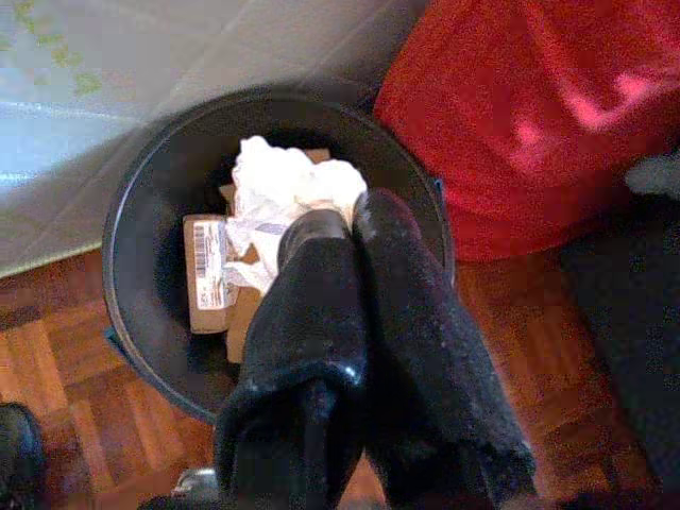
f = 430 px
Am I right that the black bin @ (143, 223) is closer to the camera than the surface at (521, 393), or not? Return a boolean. True
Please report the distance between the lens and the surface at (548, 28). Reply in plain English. Approximately 21.9 cm.
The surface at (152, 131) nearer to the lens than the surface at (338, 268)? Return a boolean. False
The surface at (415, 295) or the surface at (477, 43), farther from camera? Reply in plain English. Looks like the surface at (477, 43).
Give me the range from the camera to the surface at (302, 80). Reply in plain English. It's roughly 36.7 cm from the lens.
